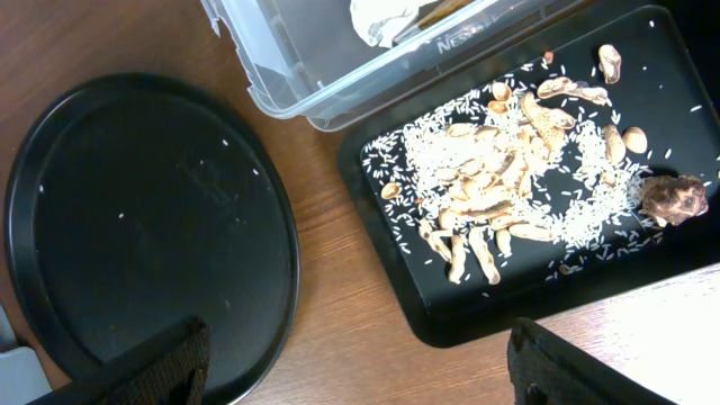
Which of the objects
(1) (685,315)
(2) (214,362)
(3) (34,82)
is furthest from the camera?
(3) (34,82)

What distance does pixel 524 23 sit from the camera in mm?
282

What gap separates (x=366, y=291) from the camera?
33.6cm

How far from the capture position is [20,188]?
1.334ft

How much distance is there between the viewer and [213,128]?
0.356 metres

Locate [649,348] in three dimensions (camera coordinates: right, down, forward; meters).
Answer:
(0.227, 0.114, 0.281)

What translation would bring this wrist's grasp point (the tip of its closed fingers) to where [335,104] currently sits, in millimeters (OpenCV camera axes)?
(-15, -107, 177)

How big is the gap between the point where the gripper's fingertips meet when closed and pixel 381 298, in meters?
0.245

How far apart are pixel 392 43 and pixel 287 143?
5.07 inches

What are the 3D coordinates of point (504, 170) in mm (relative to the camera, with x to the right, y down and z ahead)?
(118, -25, 291)

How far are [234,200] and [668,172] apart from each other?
361mm

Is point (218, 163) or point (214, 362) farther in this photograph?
point (214, 362)

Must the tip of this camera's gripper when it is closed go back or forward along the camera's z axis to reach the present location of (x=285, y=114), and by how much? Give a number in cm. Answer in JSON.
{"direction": "forward", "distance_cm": 13.5}

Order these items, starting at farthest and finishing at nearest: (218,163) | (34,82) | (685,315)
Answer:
1. (34,82)
2. (218,163)
3. (685,315)

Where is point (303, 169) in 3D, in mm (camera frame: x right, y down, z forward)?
(-50, -30, 341)

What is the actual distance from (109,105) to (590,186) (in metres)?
0.462

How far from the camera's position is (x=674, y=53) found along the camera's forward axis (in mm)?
259

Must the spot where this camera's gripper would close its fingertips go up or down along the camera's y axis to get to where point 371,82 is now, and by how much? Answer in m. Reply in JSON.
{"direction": "up", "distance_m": 0.119}

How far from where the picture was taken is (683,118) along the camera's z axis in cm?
26.1

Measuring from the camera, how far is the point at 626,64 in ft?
0.876

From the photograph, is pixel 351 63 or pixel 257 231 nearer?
pixel 351 63

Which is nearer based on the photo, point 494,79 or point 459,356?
point 494,79

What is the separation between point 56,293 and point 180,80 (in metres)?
0.302

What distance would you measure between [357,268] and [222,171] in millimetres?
162

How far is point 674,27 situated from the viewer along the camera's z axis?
25.8 centimetres

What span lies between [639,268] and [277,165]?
12.06 inches

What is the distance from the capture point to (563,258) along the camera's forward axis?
28.8 cm
